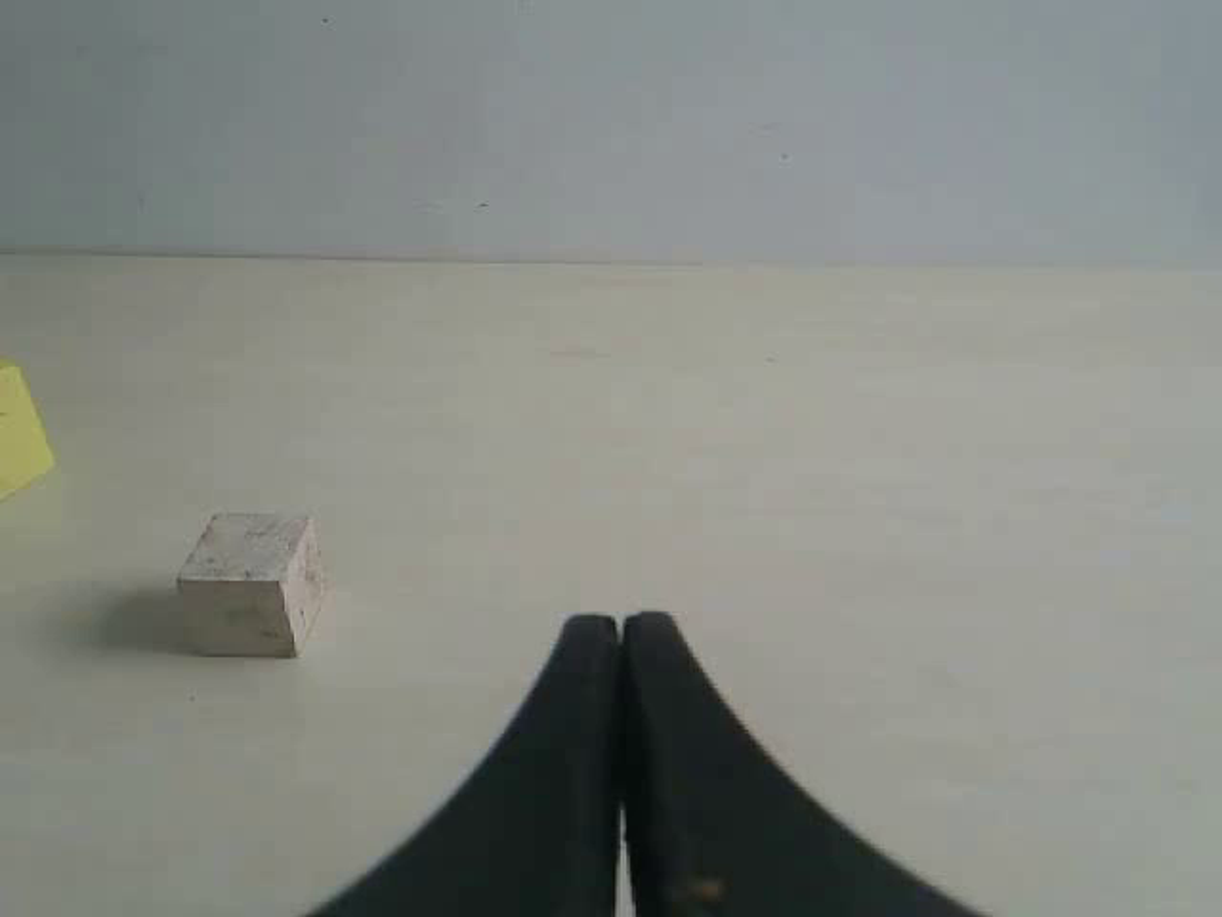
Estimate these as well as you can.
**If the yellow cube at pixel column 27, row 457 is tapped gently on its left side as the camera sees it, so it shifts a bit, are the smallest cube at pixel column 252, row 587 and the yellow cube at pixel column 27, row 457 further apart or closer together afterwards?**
Closer together.

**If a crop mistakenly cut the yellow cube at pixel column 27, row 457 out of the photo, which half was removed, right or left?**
Left.

